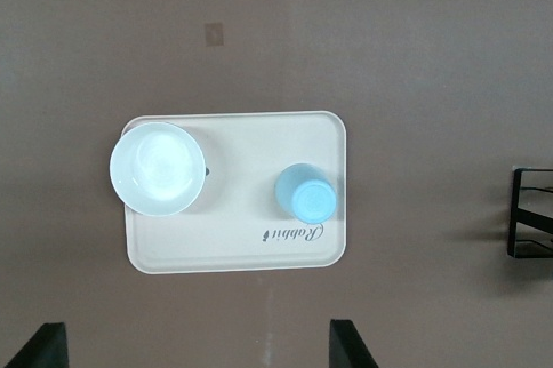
For the white bowl located at (158,161), the stationary target, which direction must the blue cup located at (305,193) be moved horizontally in the image? left
Would 25 centimeters of travel straight ahead put the fingertips short of the white bowl located at (158,161)? Answer yes or no. Yes
